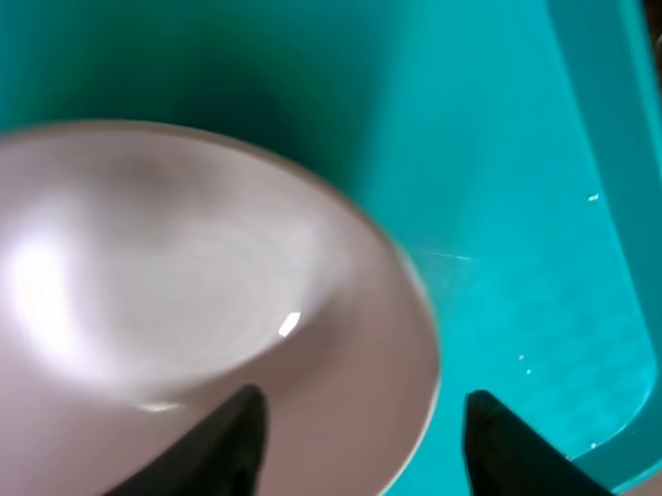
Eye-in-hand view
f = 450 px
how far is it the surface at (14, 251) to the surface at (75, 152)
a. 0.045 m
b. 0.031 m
b

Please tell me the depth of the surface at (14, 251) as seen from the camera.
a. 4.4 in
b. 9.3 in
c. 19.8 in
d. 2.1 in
a

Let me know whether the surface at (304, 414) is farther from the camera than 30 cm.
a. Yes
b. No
b

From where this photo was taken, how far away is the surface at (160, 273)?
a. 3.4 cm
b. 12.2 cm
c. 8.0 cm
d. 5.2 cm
b

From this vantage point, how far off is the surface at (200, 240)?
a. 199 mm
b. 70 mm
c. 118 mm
c

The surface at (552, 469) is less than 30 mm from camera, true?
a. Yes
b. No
b

